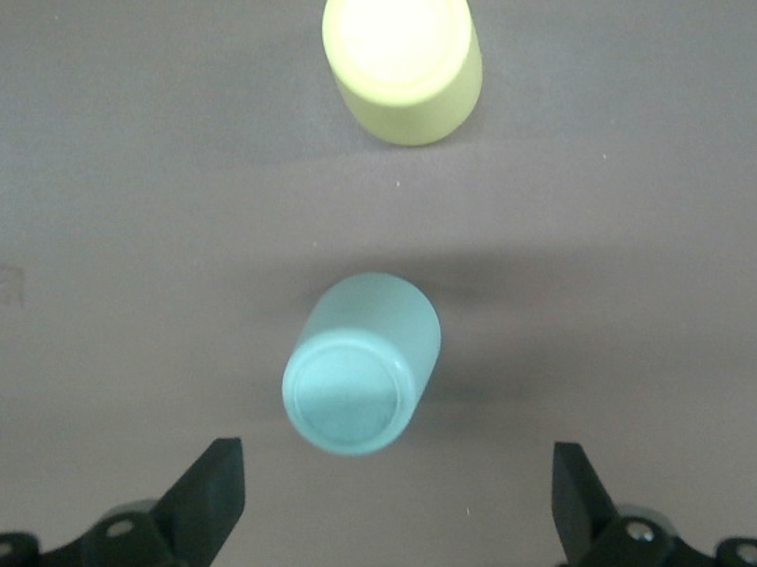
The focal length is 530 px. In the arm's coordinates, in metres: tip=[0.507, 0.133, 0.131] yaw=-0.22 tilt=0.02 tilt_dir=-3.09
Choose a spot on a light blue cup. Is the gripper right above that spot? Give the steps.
Light blue cup: pixel (358, 373)
Spot straight below the gripper: (413, 393)
Gap right in the picture ~ -0.023 m
Gap up in the picture ~ 0.009 m
Picture right, in the arm's axes = (cos(yaw), sin(yaw)) = (cos(-0.22), sin(-0.22)) = (0.976, -0.218)
Picture up, in the arm's axes = (-sin(yaw), cos(yaw)) = (0.218, 0.976)
Move = gap right * picture right + gap up * picture up = -0.023 * (0.976, -0.218) + 0.009 * (0.218, 0.976) = (-0.020, 0.014) m
New position = tip + move = (0.507, 0.133) + (-0.020, 0.014) = (0.487, 0.147) m
Distance to move = sqrt((-0.020)**2 + 0.014**2) = 0.024 m
Lined up (within 0.02 m)? 0.024 >= 0.02, so no
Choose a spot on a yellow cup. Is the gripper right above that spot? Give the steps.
Yellow cup: pixel (400, 37)
Spot straight below the gripper: (413, 393)
Gap right in the picture ~ -0.002 m
Gap up in the picture ~ 0.139 m
Picture right, in the arm's axes = (cos(yaw), sin(yaw)) = (cos(-0.22), sin(-0.22)) = (0.976, -0.218)
Picture up, in the arm's axes = (-sin(yaw), cos(yaw)) = (0.218, 0.976)
Move = gap right * picture right + gap up * picture up = -0.002 * (0.976, -0.218) + 0.139 * (0.218, 0.976) = (0.028, 0.136) m
New position = tip + move = (0.507, 0.133) + (0.028, 0.136) = (0.535, 0.269) m
Distance to move = sqrt(0.028**2 + 0.136**2) = 0.139 m
Lined up (within 0.02 m)? 0.139 >= 0.02, so no
